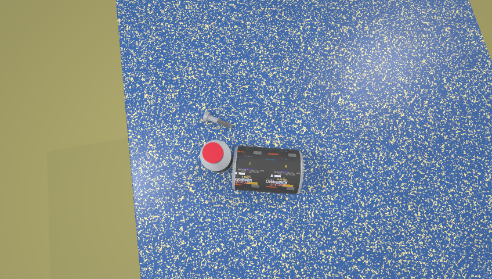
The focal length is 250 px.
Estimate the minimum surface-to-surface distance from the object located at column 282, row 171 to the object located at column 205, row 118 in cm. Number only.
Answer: 4
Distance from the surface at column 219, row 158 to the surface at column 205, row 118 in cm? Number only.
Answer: 12
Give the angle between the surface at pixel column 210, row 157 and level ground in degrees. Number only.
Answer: 0
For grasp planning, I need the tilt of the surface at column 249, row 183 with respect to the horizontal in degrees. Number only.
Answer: 45
